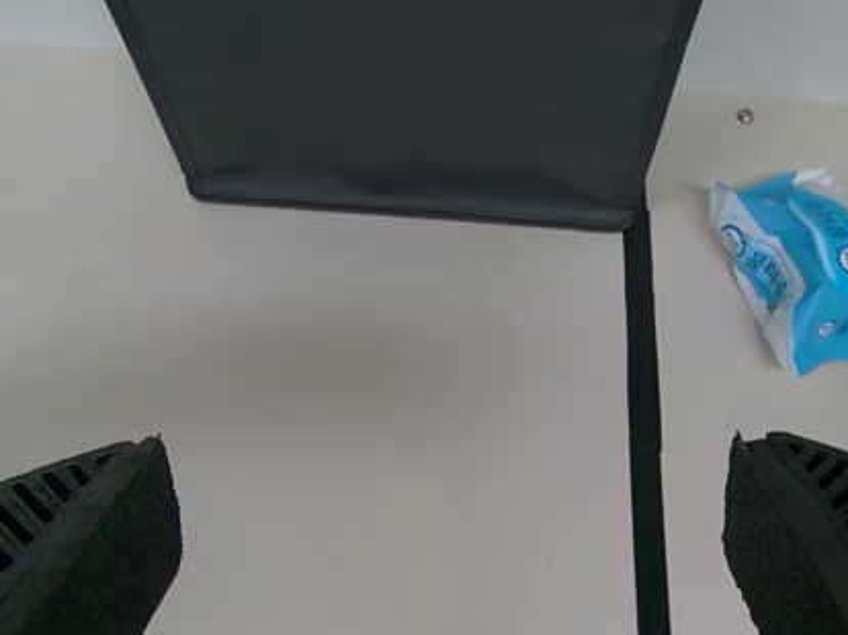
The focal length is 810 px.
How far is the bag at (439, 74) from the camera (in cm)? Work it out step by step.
Actual size ~ 29.4 cm
Edge pixels: (140, 74), (676, 74)
Apparent size = 676 - 140 = 536 px
Distance = focal length * actual size / apparent size = 810 * 29.4 / 536 = 44.4 cm
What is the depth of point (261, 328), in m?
0.488
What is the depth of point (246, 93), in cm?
45.0
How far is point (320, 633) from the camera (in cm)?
41.6
